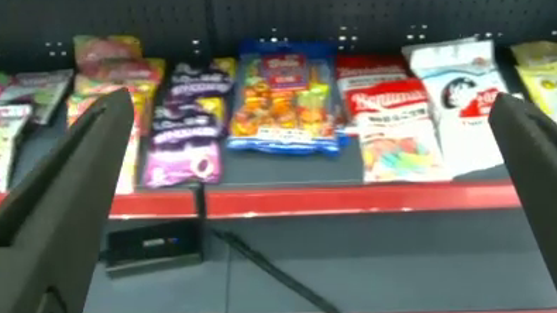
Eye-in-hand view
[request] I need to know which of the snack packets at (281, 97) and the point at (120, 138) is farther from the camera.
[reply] the snack packets at (281, 97)
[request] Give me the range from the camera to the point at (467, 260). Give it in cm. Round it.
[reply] 99 centimetres
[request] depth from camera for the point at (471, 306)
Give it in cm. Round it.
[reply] 94 centimetres
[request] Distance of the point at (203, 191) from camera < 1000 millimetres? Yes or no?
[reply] yes
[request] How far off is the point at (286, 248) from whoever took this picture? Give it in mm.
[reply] 1003 millimetres
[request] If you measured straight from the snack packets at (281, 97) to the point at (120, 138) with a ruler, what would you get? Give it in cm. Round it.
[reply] 59 centimetres
